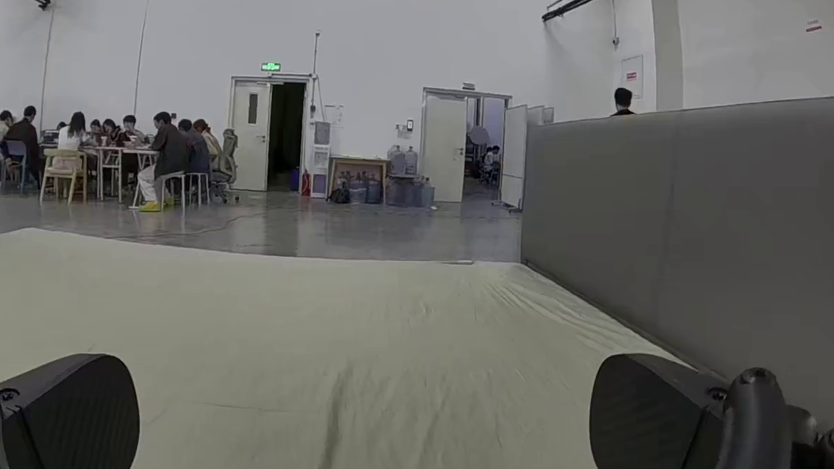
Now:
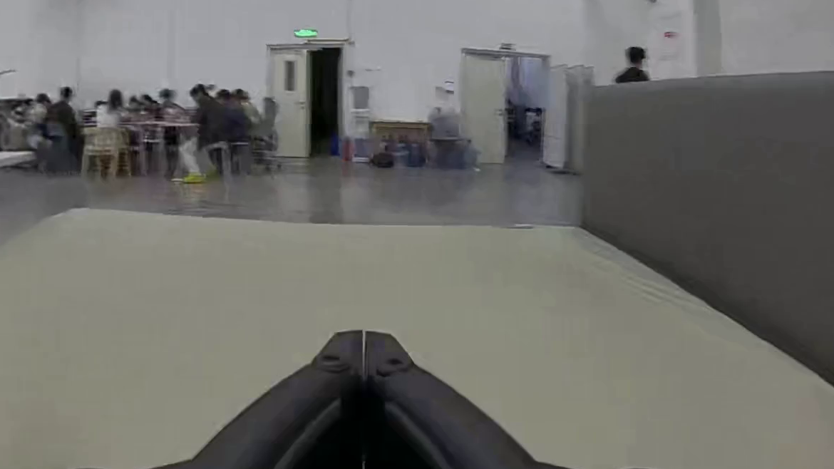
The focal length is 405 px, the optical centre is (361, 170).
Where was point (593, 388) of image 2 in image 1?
[512, 421]
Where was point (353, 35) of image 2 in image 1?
[318, 71]
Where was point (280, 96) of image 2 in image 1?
[241, 128]
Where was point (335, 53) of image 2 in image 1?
[299, 87]
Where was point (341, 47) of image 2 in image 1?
[305, 82]
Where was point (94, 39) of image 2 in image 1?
[62, 59]
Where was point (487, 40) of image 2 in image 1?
[450, 80]
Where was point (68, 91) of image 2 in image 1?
[31, 110]
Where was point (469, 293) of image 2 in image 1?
[399, 325]
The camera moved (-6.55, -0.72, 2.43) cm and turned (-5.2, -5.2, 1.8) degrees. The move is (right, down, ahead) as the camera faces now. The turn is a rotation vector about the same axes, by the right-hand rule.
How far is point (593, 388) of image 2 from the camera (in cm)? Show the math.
In image 1: (512, 421)
Lens distortion: too large to triangulate
Depth ≈ 48.1 cm
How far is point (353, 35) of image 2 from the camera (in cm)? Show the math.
In image 1: (318, 71)
Lens distortion: small
With the camera's turn undone = (318, 71) rotated by (5.2, 5.2, -1.8) degrees = (351, 33)
Parallax in x = 351 - 353 = -2 px, too small to triangulate
Depth ≈ 711.9 cm
